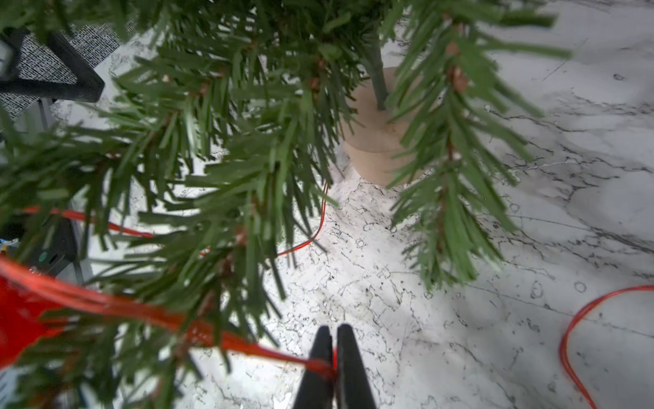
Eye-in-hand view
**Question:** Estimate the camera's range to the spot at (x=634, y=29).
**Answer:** The range from the camera to the spot at (x=634, y=29) is 8.4 inches.

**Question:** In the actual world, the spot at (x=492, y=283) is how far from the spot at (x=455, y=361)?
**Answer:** The spot at (x=455, y=361) lies at a distance from the spot at (x=492, y=283) of about 2.0 inches.

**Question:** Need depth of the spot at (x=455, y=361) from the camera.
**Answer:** The spot at (x=455, y=361) appears at a camera distance of 6.8 inches.

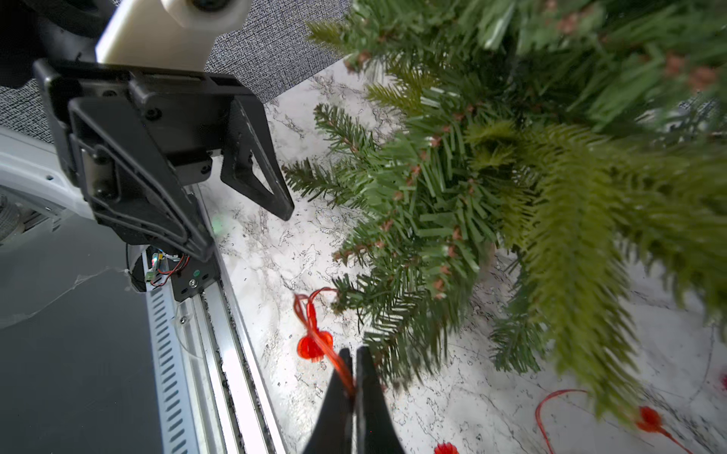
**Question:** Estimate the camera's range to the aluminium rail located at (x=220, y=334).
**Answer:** The range from the camera to the aluminium rail located at (x=220, y=334) is 14.2 inches.

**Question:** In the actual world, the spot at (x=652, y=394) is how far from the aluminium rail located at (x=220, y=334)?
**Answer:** The aluminium rail located at (x=220, y=334) lies at a distance from the spot at (x=652, y=394) of about 19.3 inches.

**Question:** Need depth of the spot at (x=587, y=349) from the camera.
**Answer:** The spot at (x=587, y=349) appears at a camera distance of 2.9 inches.

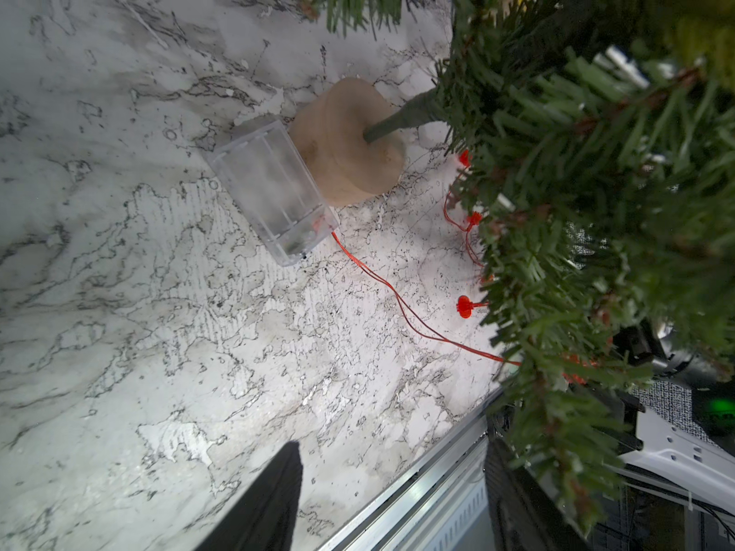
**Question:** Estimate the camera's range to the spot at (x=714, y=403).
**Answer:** The range from the camera to the spot at (x=714, y=403) is 9.5 inches.

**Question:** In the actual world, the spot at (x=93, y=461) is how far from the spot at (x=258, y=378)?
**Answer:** The spot at (x=258, y=378) lies at a distance from the spot at (x=93, y=461) of about 3.2 inches.

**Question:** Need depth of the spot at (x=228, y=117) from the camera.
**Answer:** The spot at (x=228, y=117) appears at a camera distance of 8.0 inches.

